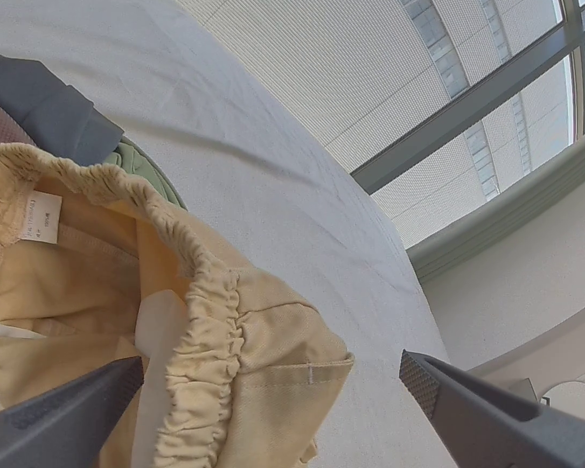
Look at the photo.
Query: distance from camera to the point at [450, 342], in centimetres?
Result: 185.2
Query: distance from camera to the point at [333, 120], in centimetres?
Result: 129.5
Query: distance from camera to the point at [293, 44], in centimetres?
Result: 99.6
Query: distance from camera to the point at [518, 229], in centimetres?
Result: 183.2
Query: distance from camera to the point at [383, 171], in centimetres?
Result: 147.6
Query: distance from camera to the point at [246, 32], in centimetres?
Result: 92.9
